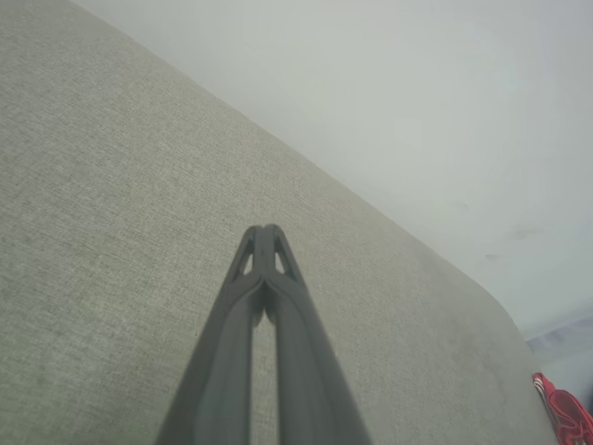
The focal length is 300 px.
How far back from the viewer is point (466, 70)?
21.54 inches

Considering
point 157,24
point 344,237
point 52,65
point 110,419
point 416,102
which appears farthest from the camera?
point 416,102

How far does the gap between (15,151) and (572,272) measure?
118.5cm

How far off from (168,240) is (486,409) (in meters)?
0.372

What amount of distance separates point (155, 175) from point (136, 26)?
0.442 m

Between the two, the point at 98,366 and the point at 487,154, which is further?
the point at 487,154

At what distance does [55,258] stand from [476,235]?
0.858 m

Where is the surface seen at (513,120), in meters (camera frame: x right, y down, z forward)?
(0.422, -0.199, 0.605)

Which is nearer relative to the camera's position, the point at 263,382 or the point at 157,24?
the point at 263,382

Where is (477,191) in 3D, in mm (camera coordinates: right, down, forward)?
(406, -70, 710)

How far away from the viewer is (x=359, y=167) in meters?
0.673

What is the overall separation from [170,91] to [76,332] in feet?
0.922

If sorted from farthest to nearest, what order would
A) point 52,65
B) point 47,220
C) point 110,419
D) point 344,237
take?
1. point 344,237
2. point 52,65
3. point 47,220
4. point 110,419

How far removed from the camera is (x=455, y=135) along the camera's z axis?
0.626m

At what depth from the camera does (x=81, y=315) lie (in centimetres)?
14.7

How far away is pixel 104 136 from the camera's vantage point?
222mm

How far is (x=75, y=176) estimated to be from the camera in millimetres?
187

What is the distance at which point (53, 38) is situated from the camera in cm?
26.2

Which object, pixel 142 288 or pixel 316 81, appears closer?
pixel 142 288

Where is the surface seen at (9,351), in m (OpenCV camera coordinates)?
(-0.127, 0.058, 0.123)

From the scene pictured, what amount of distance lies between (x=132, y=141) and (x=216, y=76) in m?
0.377

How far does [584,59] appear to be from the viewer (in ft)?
1.750

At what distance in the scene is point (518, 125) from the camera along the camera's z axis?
24.09 inches
